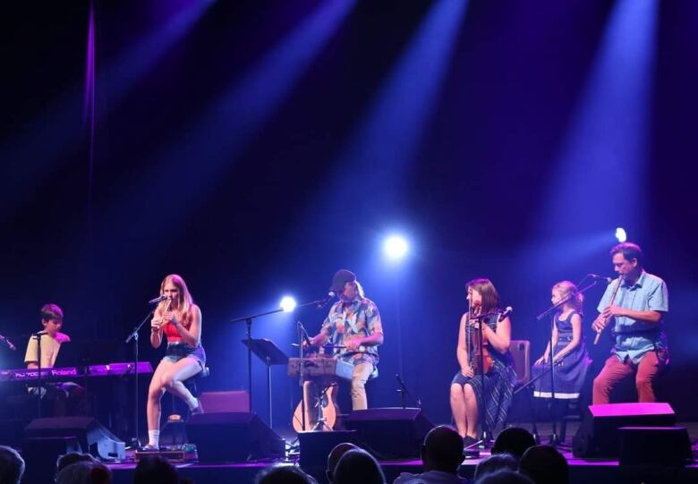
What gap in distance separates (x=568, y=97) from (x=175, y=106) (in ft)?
18.7

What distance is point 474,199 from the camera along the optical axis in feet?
39.1

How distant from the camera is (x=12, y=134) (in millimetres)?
12766

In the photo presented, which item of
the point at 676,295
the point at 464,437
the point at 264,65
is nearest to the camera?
the point at 464,437

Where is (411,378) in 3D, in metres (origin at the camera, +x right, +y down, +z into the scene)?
(0.87, 1.90, 12.25)

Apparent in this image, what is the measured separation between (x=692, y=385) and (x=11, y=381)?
8062 mm

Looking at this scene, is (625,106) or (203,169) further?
(203,169)

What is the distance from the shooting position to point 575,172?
11484 mm

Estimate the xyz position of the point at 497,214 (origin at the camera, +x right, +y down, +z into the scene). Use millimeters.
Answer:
(1986, -372, 11812)

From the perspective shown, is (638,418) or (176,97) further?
(176,97)

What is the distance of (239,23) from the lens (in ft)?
41.7

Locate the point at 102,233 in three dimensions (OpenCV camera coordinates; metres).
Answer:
(-3.40, -0.12, 12.13)

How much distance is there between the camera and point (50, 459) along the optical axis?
7840 millimetres

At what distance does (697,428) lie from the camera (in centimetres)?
993

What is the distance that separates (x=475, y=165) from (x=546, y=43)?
1817 mm

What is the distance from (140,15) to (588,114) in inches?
255

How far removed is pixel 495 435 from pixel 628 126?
14.1 feet

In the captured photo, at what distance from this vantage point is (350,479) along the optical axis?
11.8ft

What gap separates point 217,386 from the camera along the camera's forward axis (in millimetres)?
13297

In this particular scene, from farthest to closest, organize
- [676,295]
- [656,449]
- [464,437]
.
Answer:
[676,295]
[464,437]
[656,449]

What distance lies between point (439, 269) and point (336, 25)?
3.74 metres

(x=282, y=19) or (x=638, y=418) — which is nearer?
(x=638, y=418)

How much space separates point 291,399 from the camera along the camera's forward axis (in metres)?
12.5
